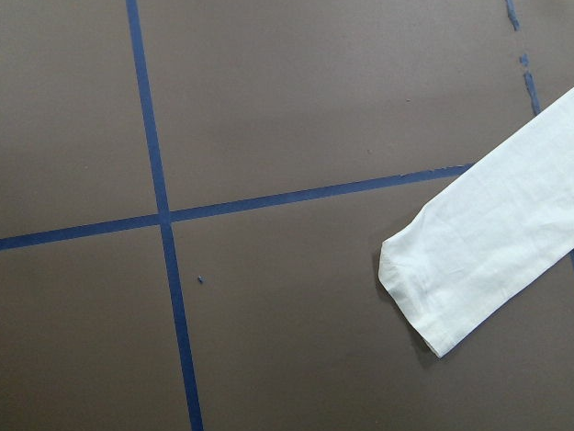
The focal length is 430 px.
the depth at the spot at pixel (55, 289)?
36.5 cm

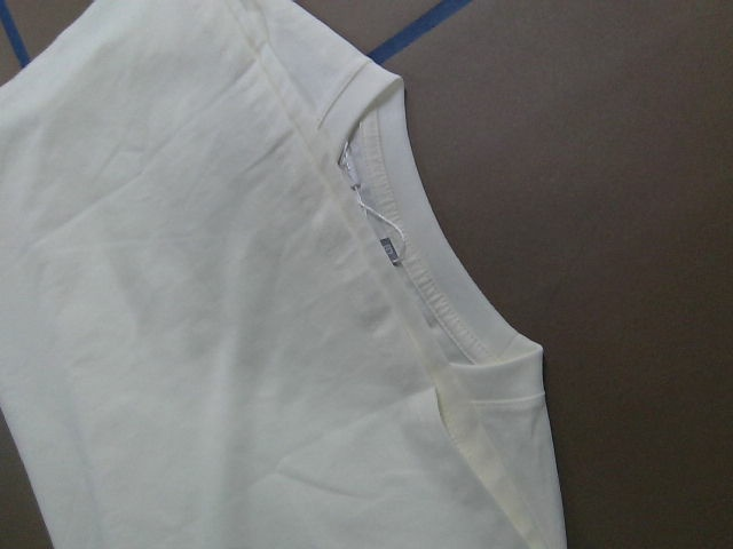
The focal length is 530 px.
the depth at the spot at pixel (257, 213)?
29.7 cm

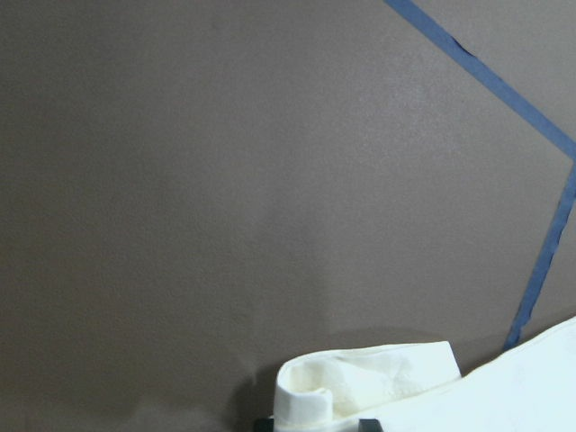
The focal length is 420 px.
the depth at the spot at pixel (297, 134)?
17.4 cm

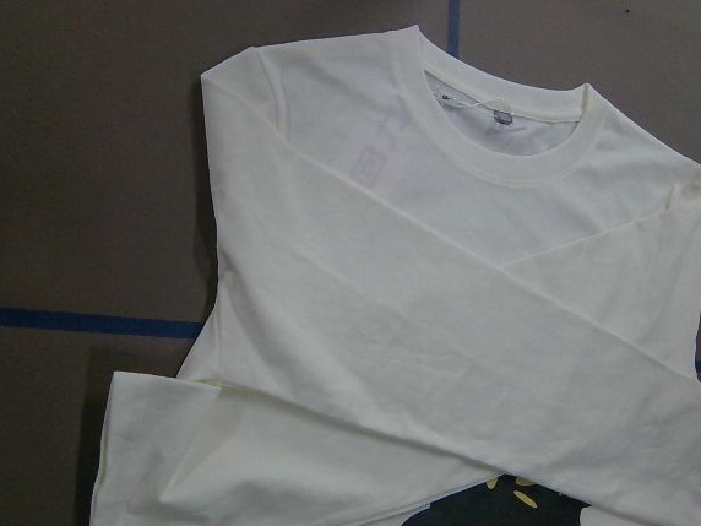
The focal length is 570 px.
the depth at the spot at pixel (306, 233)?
37.5 cm

